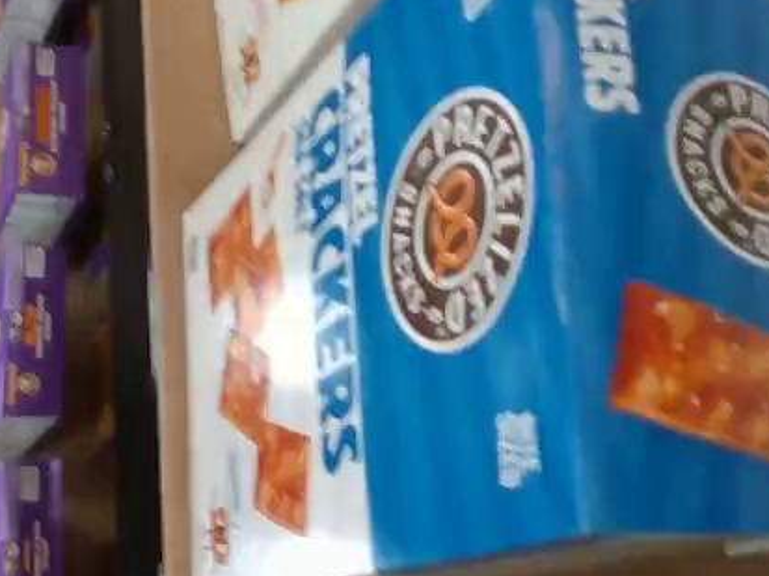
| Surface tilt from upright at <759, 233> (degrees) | 87 |
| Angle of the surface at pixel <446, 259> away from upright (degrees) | 4 |
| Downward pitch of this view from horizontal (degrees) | 57 |
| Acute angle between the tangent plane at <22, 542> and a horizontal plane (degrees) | 1 |
